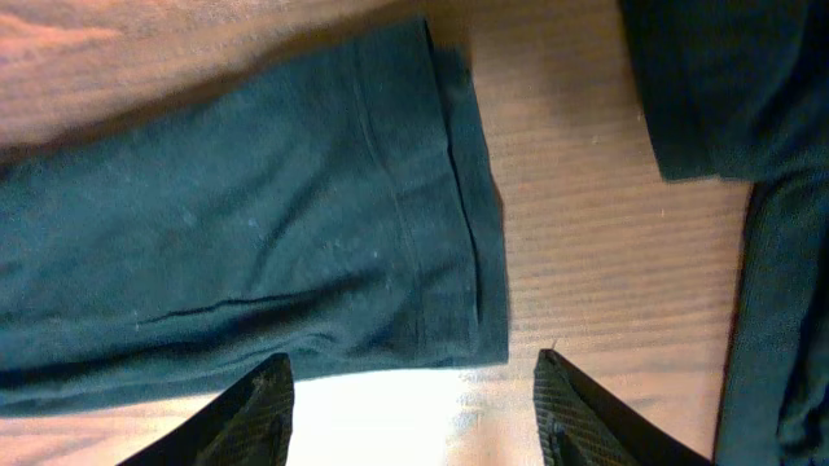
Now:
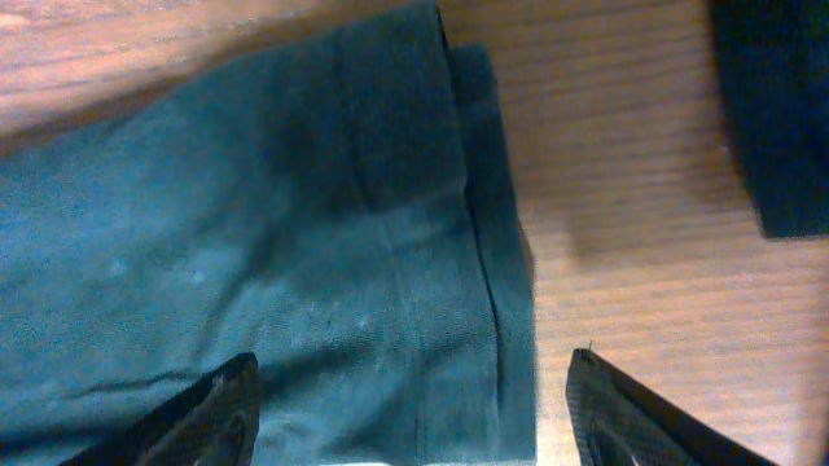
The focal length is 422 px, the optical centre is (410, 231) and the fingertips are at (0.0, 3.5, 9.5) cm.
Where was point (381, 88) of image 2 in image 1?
[387, 80]
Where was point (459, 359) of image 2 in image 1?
[447, 277]
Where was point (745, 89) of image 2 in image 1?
[646, 74]
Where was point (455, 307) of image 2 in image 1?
[444, 239]
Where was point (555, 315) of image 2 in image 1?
[521, 247]
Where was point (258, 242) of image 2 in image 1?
[298, 194]
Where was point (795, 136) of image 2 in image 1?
[678, 107]
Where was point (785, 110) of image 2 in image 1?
[671, 88]
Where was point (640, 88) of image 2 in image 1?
[576, 73]
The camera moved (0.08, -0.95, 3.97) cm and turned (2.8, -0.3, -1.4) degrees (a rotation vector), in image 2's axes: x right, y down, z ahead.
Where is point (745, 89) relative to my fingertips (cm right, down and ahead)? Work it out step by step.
Match in image 1: (646, 74)
Lens distortion: small
Without the rotation = (646, 74) rotated by (-2.8, 0.3, 1.4) degrees = (648, 102)
Disparity in x = 648 - 745 = -97 px
Pixels from centre = 648 - 410 = 238 px
Depth = (focal length * move right - pixels from centre * move ahead) / disparity = (422 * 0.08 - 238 * 3.97) / (-97) = (33.76 - 944.86) / (-97) = -911.1 / (-97) = 9.4 cm
Right of the camera ~ 7.6 cm
Down from the camera ~ -3.2 cm
From the fingertips = (right, down, depth) - fingertips = (7.6, -3.2, 9.4) - (0.0, 3.5, 9.5) = (7.6, -6.7, -0.1) cm
Would the fingertips close on that exact spot? no
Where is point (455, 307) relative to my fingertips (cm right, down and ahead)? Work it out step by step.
Match in image 1: (444, 239)
Lens distortion: small
Without the rotation = (444, 239) rotated by (-2.8, 0.3, 1.4) degrees = (446, 261)
Disparity in y = 261 - 307 = -46 px
Pixels from centre = 261 - 231 = 30 px
Depth = (focal length * move down - pixels from centre * move ahead) / disparity = (422 * (-0.95) - 30 * 3.97) / (-46) = (-400.9 - 119.1) / (-46) = -520 / (-46) = 11.3 cm
Right of the camera = (x - centre x) * depth / focal length = (455 - 410) * 11.3 / 422 = 1.2 cm
Down from the camera = (y - centre y) * depth / focal length = (307 - 231) * 11.3 / 422 = 2.0 cm
From the fingertips = (right, down, depth) - fingertips = (1.2, 2.0, 11.3) - (0.0, 3.5, 9.5) = (1.2, -1.5, 1.8) cm
Would the fingertips close on that exact spot? no
